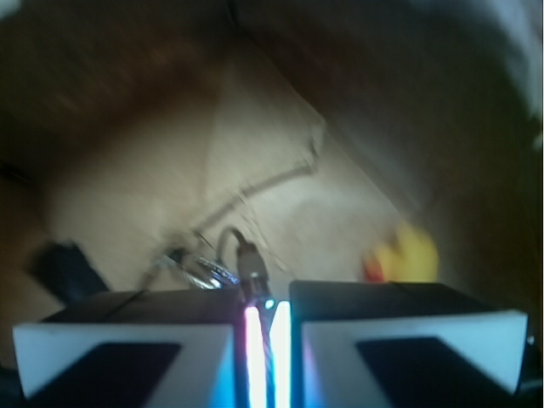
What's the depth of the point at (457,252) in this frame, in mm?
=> 147 mm
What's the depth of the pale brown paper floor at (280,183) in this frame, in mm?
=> 160 mm
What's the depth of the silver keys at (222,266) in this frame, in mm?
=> 153 mm
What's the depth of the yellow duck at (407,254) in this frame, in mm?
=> 154 mm
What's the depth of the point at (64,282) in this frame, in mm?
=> 147 mm
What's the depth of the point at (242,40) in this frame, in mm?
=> 168 mm
